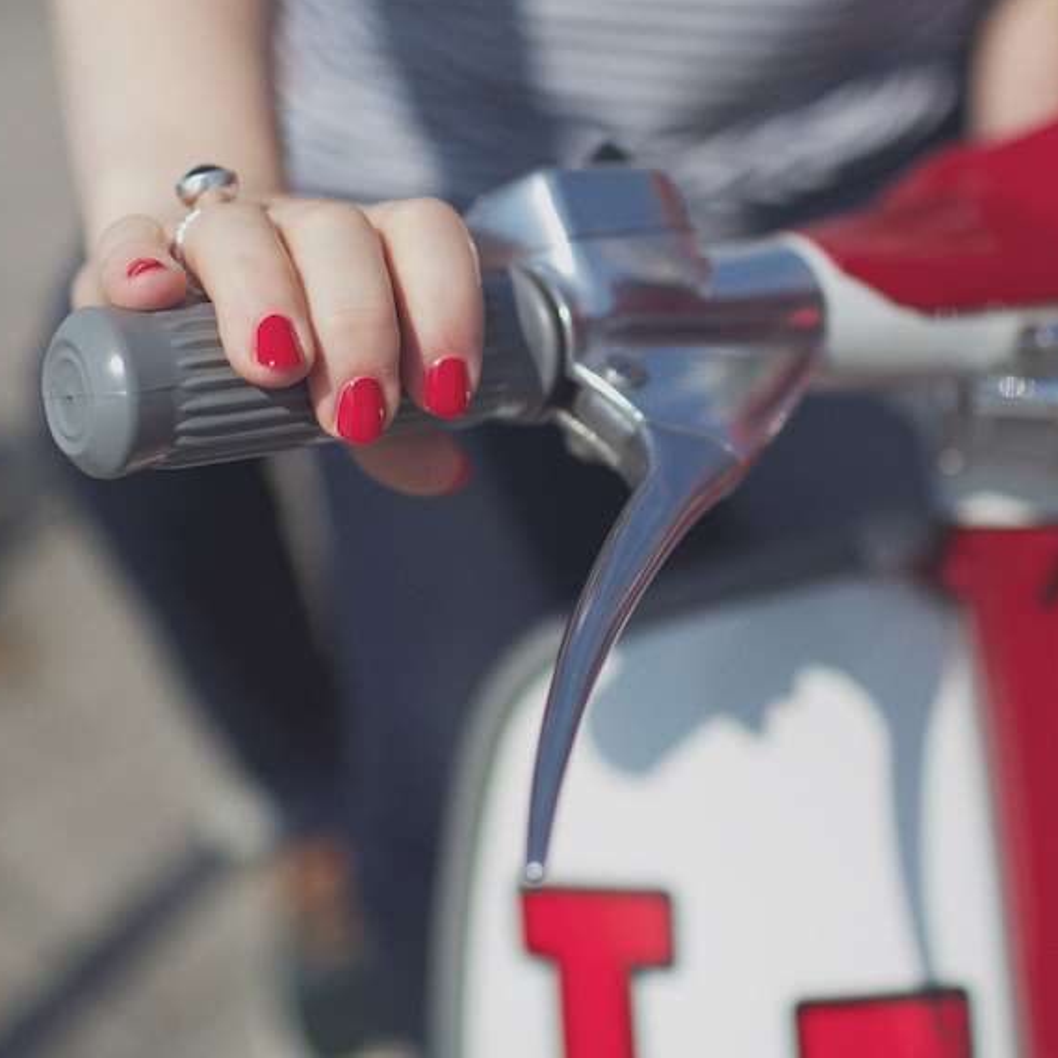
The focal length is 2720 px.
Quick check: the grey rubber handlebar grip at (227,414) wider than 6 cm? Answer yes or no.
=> no
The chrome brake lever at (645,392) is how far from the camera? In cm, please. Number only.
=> 61.4
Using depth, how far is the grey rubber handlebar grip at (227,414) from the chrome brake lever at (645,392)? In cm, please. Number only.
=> 10.0
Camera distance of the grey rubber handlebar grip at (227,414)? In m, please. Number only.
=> 0.568
